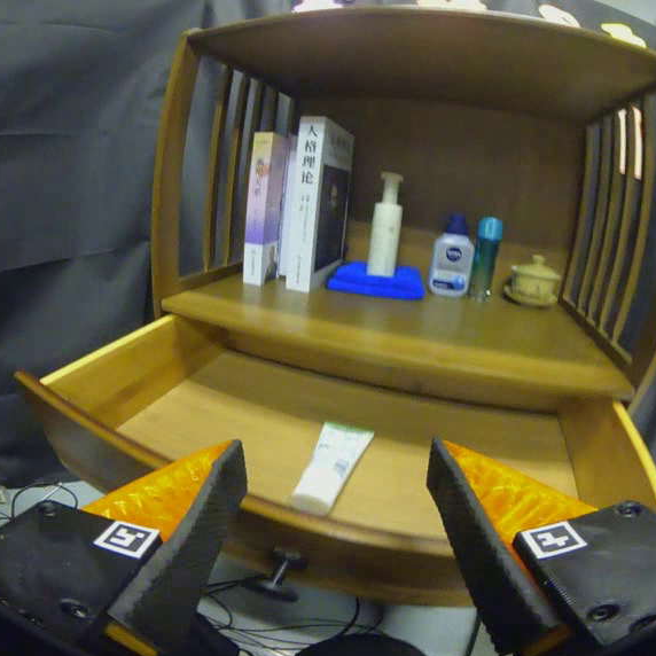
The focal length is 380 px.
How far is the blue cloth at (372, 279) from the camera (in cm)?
54.1
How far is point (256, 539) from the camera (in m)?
0.179
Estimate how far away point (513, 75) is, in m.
0.372
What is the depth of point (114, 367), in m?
0.322
